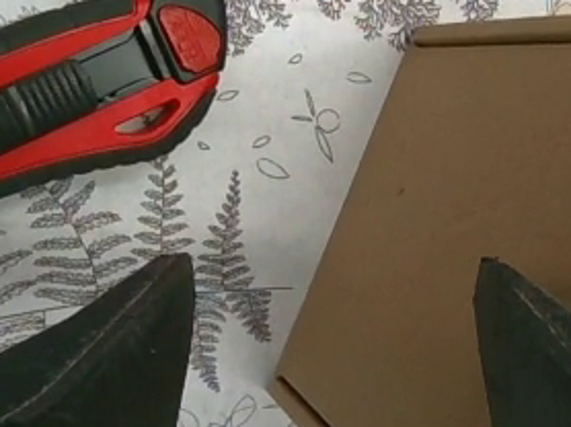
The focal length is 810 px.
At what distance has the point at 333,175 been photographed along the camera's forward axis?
0.746 ft

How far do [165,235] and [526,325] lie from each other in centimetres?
12.3

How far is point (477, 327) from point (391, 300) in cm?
3.6

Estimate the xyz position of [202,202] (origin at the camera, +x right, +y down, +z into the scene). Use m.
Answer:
(-0.022, -0.003, 0.216)

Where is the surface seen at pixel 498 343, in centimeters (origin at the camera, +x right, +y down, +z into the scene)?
(3.4, 2.1, 12.8)

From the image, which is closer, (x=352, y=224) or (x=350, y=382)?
(x=350, y=382)

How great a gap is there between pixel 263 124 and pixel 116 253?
51 millimetres

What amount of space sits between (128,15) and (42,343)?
10.3 cm

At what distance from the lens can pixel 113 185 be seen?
0.208 m

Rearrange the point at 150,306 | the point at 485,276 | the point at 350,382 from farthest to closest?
the point at 350,382 > the point at 485,276 > the point at 150,306

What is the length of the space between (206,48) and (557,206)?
3.62 inches

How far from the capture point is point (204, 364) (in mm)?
224

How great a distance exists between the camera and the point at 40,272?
206 millimetres

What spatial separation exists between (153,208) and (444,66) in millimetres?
84

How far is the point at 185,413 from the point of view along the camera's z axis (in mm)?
225

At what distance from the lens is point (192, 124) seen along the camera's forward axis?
19.7cm

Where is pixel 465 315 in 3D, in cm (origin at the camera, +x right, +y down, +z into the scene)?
(3.6, 2.0, 16.2)

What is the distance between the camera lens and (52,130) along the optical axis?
18.3cm

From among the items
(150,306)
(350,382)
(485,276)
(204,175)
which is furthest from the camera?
(204,175)

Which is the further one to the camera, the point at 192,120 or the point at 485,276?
the point at 192,120

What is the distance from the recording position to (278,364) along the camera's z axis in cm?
23.0

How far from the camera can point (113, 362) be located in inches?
4.02

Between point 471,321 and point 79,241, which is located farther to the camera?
point 79,241
